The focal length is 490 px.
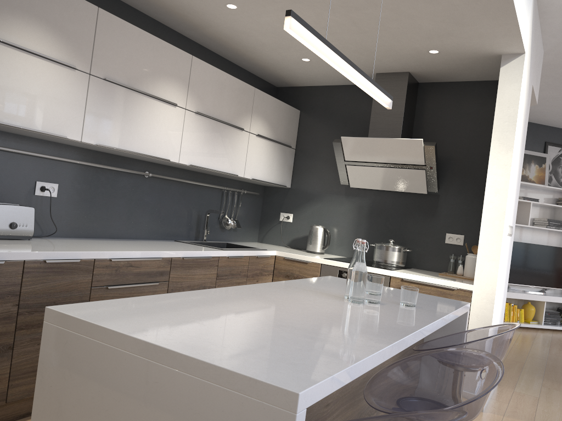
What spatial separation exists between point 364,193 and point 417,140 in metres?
0.81

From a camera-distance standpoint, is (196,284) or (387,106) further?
(196,284)

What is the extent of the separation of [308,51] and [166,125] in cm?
132

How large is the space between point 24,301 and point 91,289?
0.38 m

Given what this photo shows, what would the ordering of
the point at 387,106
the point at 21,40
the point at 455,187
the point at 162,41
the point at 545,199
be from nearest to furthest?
the point at 387,106 < the point at 21,40 < the point at 162,41 < the point at 455,187 < the point at 545,199

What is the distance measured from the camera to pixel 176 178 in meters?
3.92

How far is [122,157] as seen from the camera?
11.5 ft

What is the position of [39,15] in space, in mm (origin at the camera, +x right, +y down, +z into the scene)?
(-1261, -1023, 2544)

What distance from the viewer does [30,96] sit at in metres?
2.55

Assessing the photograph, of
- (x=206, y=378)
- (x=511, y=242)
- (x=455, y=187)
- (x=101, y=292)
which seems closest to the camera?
(x=206, y=378)

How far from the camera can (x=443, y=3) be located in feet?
9.16

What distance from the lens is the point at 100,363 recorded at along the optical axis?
3.96 feet

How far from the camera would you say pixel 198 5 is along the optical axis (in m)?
3.27

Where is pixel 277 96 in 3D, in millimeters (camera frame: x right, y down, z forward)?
(-32, -1195, 5108)

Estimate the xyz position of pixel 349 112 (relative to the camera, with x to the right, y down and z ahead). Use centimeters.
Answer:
(66, -95, 468)

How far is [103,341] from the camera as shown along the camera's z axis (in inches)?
47.4

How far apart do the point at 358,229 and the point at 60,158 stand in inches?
104

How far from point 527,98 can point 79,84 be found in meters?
3.22

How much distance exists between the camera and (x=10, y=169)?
282 centimetres

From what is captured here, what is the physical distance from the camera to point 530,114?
681 cm

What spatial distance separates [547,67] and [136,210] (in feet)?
14.0

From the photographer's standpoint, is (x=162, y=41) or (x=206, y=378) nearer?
(x=206, y=378)

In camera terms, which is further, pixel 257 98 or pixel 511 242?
pixel 257 98
